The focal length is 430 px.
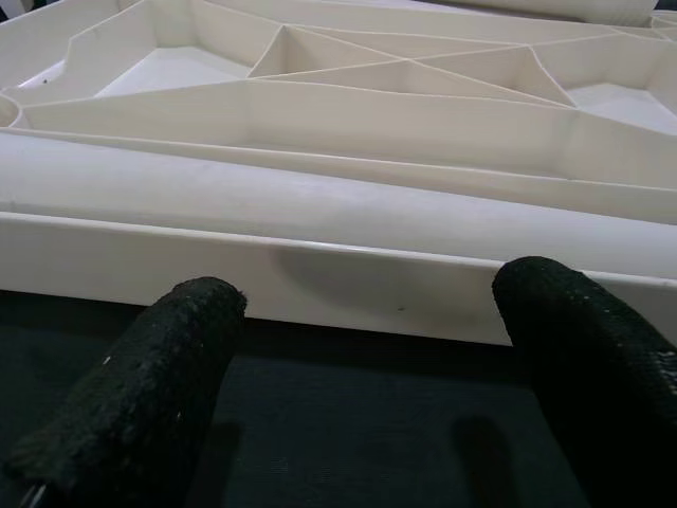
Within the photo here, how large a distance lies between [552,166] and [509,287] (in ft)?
0.451

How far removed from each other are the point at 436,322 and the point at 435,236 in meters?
0.027

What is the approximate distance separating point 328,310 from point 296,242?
29mm

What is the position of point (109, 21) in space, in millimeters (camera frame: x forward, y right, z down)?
(257, -140, -140)

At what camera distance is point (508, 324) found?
0.096 meters

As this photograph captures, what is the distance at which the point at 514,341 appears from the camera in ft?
0.308

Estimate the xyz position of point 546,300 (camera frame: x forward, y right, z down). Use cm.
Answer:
(8.2, 3.9, 0.9)

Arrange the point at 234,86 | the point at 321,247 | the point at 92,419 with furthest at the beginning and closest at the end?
the point at 234,86 > the point at 321,247 > the point at 92,419

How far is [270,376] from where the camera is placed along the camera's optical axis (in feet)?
0.475

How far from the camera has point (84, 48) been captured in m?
0.237

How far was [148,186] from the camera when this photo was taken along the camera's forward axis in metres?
0.123

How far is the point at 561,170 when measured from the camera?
0.207 metres

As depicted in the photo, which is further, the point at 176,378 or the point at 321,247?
the point at 321,247

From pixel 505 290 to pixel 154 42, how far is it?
1.022ft

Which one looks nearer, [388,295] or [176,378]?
[176,378]

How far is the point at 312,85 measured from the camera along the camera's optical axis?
7.24 inches

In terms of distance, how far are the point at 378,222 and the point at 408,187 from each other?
0.072ft

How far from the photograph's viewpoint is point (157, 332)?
69mm

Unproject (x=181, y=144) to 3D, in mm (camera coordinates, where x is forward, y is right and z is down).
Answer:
(134, -51, -34)

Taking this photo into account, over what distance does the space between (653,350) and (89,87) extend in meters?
0.282

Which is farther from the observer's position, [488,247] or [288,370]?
[288,370]

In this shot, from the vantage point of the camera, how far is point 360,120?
190mm

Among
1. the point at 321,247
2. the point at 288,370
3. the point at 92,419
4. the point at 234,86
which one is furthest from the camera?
the point at 234,86
